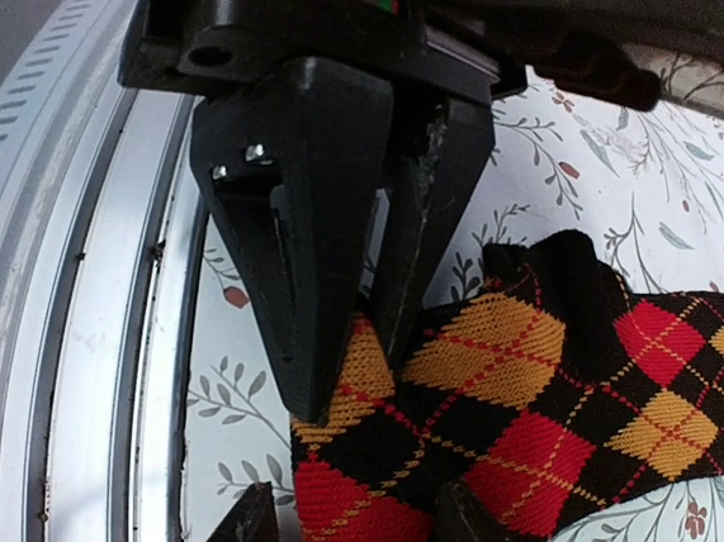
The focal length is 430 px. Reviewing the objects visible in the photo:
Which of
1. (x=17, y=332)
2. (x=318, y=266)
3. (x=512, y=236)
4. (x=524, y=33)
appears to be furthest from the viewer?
(x=512, y=236)

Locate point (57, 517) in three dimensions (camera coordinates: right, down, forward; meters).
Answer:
(-0.088, 0.071, 0.089)

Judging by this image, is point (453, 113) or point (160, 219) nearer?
point (453, 113)

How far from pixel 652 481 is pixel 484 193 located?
0.126 meters

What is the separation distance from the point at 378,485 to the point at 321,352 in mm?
33

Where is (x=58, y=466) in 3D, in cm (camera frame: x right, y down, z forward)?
(-8.9, 5.7, 9.6)

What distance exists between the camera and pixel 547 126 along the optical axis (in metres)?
0.195

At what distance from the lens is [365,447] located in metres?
0.090

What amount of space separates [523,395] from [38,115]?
220 millimetres

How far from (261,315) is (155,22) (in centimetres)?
7.2

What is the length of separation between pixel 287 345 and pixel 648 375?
12.5cm

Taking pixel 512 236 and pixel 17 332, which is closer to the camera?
pixel 17 332

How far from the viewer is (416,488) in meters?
0.089

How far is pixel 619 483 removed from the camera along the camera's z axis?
0.112 m

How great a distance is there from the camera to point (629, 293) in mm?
148

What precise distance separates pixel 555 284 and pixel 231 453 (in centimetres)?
11.3

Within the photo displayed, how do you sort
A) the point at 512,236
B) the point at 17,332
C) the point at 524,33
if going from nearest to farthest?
the point at 524,33 < the point at 17,332 < the point at 512,236

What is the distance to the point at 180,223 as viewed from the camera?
0.138m

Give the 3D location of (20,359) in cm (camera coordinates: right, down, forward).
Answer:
(-10.9, 2.8, 10.6)

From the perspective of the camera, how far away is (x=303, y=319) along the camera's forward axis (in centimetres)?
8.9

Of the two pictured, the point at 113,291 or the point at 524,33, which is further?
the point at 113,291

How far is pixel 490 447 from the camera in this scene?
106 mm

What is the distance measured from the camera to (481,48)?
0.100 metres
